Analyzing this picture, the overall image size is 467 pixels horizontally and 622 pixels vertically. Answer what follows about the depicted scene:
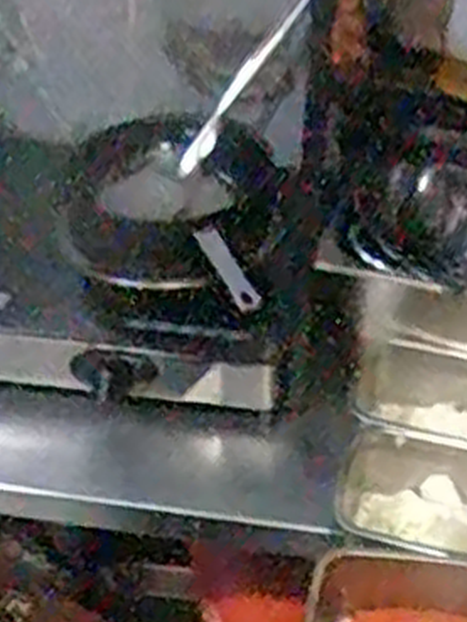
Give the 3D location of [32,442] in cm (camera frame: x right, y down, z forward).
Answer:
(-19.7, 13.1, 102.7)

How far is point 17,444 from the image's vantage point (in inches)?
40.45

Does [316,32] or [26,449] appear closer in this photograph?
[26,449]

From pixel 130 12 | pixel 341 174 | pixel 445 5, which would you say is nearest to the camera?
pixel 445 5

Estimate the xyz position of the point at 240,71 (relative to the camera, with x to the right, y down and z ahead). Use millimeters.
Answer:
(10, -255, 1160)

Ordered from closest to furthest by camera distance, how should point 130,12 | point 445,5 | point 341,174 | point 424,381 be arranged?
1. point 445,5
2. point 424,381
3. point 341,174
4. point 130,12

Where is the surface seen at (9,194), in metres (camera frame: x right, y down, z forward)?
(-0.234, -0.119, 1.140)

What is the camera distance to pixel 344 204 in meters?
1.096

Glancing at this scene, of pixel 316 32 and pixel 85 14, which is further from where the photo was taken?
pixel 85 14

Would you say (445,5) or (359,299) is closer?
(445,5)

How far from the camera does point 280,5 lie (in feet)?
3.800

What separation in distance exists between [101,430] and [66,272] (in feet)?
0.553

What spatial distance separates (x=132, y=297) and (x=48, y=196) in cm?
17.8

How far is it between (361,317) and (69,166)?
0.380 m

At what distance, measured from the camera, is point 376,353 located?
1.014 metres

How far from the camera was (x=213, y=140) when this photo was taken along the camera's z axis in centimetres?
113.5

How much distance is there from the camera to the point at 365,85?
110.8cm

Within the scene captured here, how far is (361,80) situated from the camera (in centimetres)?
110.5

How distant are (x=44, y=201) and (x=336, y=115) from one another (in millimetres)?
322

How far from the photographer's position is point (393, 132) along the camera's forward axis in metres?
1.102

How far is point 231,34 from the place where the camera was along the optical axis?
3.938 feet

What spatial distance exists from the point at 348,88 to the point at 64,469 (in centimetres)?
49.4

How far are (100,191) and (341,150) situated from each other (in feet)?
0.856
